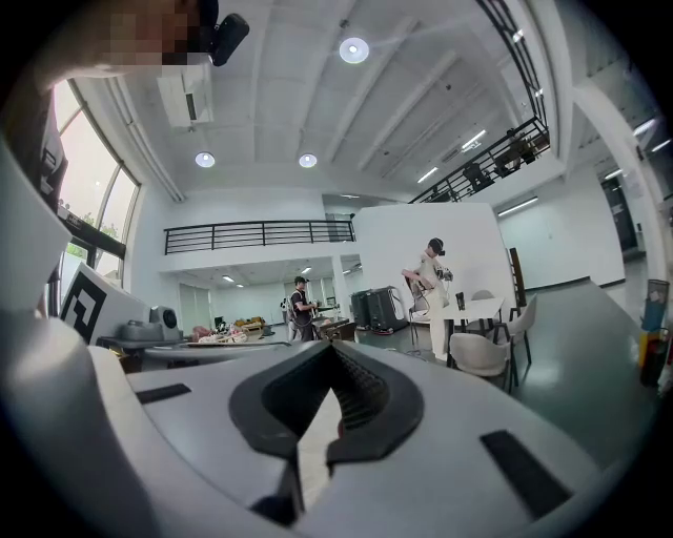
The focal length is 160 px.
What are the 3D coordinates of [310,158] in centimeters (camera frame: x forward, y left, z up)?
(414.6, 67.8, 321.1)

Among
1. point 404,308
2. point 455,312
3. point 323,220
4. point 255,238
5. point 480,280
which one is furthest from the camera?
point 323,220

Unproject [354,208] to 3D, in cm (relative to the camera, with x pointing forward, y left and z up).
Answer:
(674.9, -94.0, 256.1)

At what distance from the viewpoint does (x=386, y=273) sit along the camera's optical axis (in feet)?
13.872

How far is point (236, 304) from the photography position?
24.796 feet

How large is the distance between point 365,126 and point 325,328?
621.6 cm

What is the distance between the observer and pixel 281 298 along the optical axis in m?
8.427

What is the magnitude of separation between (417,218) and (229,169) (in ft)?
20.596

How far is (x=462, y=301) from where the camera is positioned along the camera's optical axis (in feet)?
4.545

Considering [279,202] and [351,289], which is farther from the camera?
[351,289]

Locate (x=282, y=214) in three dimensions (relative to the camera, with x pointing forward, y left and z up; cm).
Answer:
(507.6, 173.1, 173.9)

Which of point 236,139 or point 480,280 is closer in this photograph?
point 480,280

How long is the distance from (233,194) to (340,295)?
4972 millimetres

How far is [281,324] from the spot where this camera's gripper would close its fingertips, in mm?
9015

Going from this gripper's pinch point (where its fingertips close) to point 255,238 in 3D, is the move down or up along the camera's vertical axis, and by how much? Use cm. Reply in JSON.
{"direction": "up", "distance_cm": 93.6}

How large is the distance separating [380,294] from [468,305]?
2171 mm

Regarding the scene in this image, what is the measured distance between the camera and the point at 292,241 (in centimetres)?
502.8

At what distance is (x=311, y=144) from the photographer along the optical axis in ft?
15.850

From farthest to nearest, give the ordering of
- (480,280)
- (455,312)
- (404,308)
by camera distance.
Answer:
1. (404,308)
2. (480,280)
3. (455,312)

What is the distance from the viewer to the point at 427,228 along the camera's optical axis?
295.8cm

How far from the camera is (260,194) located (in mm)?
4915

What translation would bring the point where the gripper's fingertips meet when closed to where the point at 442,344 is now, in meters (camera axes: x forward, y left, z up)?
(1.661, -1.469, -0.998)

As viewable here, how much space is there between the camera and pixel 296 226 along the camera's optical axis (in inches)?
202.32

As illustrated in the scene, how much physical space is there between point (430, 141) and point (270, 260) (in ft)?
24.072

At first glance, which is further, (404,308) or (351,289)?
(351,289)

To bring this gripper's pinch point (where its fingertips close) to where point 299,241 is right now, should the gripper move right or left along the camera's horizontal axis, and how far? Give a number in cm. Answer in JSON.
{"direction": "left", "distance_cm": 112.6}

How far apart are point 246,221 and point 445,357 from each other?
5.855 m
